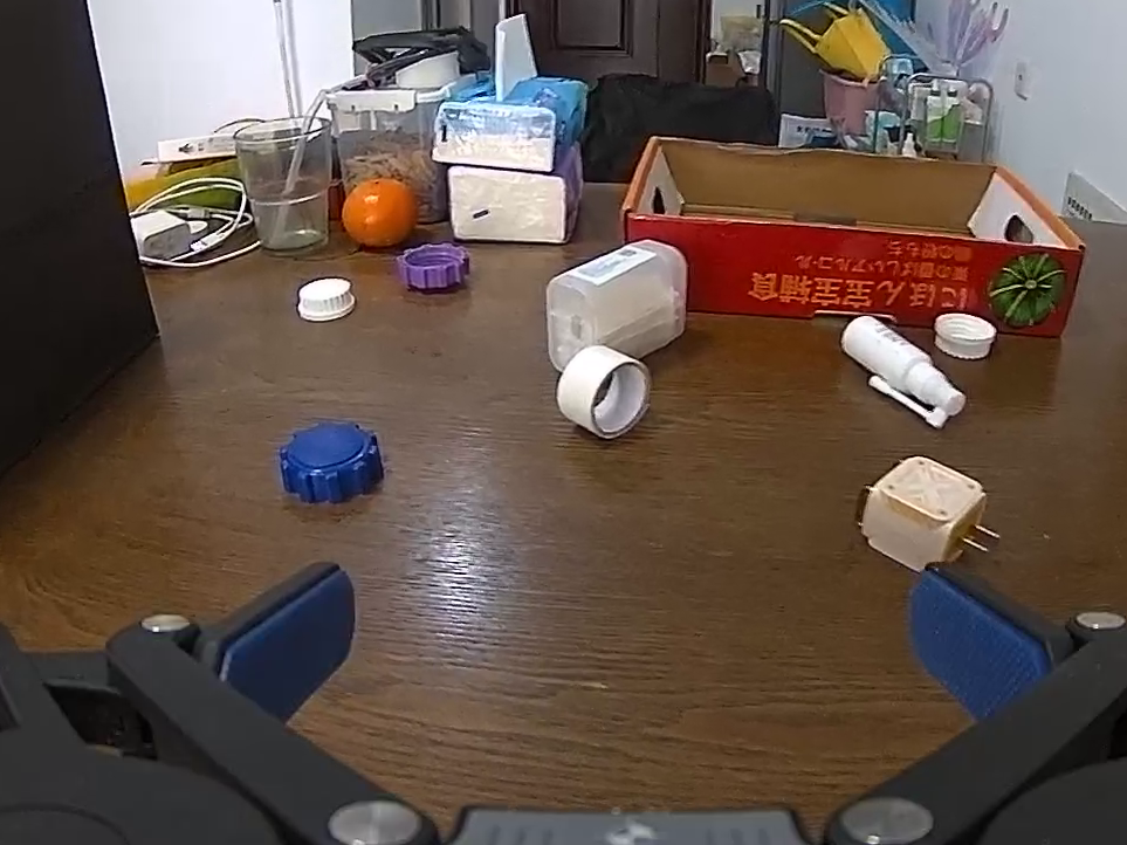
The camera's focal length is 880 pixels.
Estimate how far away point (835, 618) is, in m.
0.358
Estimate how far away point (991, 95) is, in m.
2.170
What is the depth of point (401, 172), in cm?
77.3
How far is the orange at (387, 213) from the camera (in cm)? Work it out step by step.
Real size ≈ 6.4 cm
Edges: (342, 213), (416, 213)
Apparent size = 416 − 342 = 74 px
Depth = focal length × real size / apparent size = 880 × 6.4 / 74 = 76.1 cm
